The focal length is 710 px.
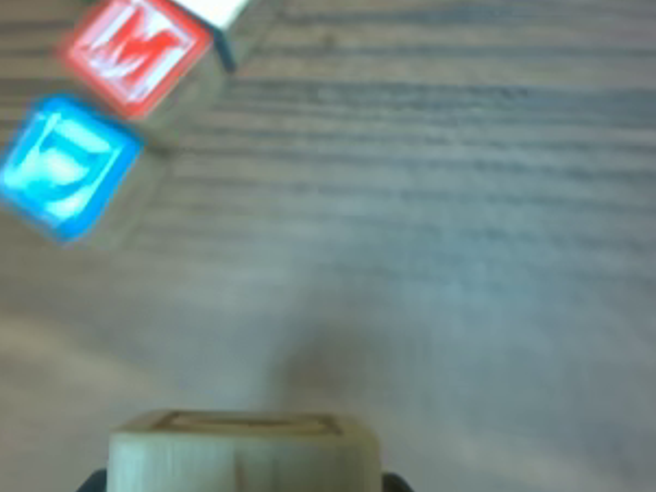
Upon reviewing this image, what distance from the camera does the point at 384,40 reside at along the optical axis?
21.4 cm

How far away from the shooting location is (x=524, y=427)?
198 mm

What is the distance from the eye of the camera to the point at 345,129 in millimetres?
210

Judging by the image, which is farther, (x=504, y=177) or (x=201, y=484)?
(x=504, y=177)

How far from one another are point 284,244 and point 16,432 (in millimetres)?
97

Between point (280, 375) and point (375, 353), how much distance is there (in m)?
0.028

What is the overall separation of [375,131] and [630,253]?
0.077m

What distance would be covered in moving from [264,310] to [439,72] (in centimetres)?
8.6

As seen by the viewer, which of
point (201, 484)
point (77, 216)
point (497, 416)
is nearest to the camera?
point (201, 484)

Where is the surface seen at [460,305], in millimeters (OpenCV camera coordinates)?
(36, 17, 202)

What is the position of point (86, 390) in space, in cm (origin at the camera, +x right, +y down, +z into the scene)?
(-7.1, 4.3, 20.1)

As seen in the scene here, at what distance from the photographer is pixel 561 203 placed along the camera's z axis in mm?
206

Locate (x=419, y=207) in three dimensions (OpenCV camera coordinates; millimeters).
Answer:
(25, -11, 206)

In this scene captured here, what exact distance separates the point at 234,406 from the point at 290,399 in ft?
0.053

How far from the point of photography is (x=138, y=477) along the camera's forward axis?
0.259ft

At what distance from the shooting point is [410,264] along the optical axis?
204 millimetres

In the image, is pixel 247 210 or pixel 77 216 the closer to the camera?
pixel 77 216

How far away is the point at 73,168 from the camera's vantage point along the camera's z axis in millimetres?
179

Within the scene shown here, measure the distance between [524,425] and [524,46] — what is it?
107 mm

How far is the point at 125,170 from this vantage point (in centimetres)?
17.9

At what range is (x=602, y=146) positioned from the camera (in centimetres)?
20.8

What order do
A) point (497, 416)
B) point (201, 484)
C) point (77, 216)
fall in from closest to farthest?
point (201, 484) → point (77, 216) → point (497, 416)

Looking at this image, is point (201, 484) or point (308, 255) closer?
point (201, 484)
